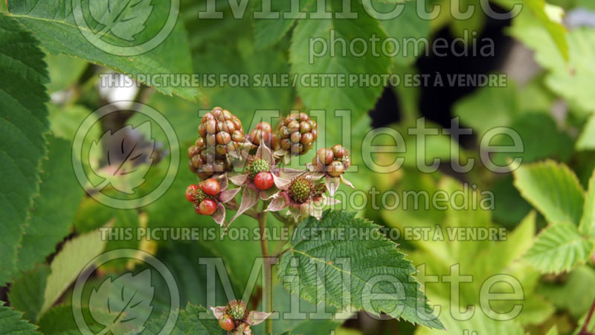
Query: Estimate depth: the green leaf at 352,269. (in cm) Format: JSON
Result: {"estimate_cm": 23.0}
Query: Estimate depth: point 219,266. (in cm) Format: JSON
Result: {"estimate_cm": 31.1}
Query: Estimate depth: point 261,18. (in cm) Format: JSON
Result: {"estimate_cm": 31.4}
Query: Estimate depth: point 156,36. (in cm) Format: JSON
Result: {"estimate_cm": 27.8}
